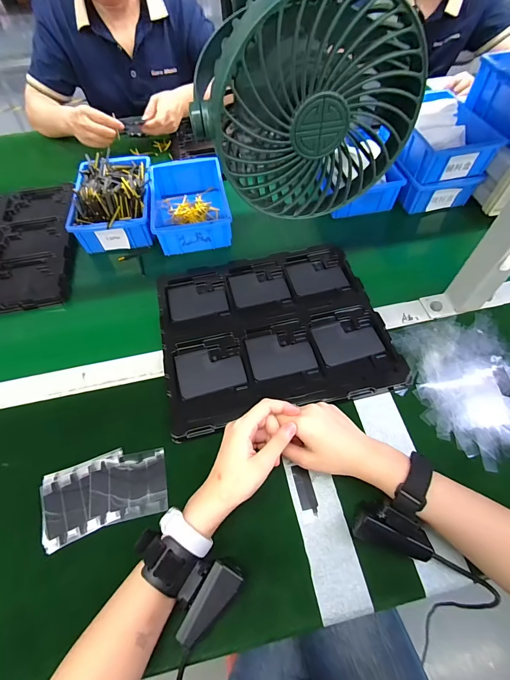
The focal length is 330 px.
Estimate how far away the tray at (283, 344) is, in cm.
49.5
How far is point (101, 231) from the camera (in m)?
0.569
